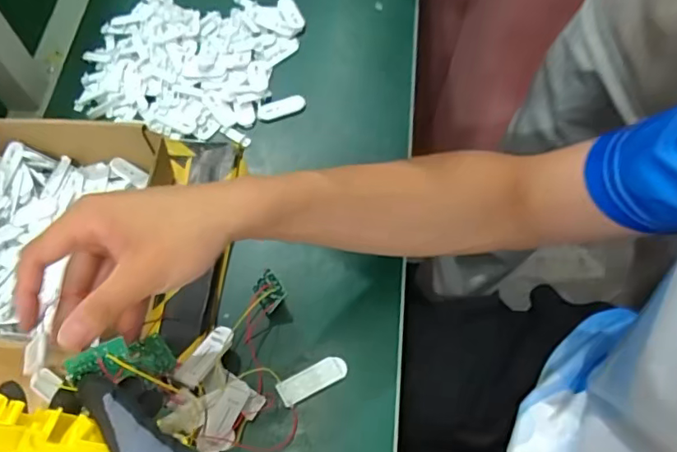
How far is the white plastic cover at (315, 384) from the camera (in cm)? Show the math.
Edge pixels: (280, 397), (346, 363)
Physical span ≈ 6.0 cm
Span in pixels = √((346 − 280)² + (397 − 363)²) = 74 px
Focal length ≈ 540 px
Depth = focal length × physical span / span in pixels = 540 × 6.0 / 74 = 43.8 cm
